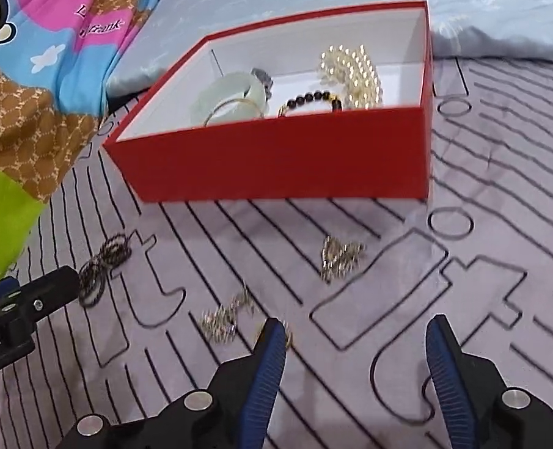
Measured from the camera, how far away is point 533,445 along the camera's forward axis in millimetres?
50

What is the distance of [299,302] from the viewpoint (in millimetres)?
199

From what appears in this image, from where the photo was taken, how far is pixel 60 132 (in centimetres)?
48.9

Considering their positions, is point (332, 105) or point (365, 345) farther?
point (332, 105)

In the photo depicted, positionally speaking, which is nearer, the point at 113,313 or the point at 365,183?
the point at 365,183

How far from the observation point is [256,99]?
0.316 m

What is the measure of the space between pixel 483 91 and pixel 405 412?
0.250 m

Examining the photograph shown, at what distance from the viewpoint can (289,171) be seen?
0.229 metres

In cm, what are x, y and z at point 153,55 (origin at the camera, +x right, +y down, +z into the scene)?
(-17.9, -22.7, 46.7)

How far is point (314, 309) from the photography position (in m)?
0.193

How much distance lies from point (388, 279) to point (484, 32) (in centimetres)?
25.0

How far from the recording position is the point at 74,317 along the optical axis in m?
0.255

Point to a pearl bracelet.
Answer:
[350,74]

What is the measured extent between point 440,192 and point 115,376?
23.1 cm

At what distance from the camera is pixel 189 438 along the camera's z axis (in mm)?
68

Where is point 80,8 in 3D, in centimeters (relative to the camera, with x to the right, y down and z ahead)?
(-38.1, -38.4, 54.4)

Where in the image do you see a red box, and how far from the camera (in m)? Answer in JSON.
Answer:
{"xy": [286, 160], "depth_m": 0.221}

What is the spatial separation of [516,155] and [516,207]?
4.6 cm

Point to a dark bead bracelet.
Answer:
[311, 98]

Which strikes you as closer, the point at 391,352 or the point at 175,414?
the point at 175,414
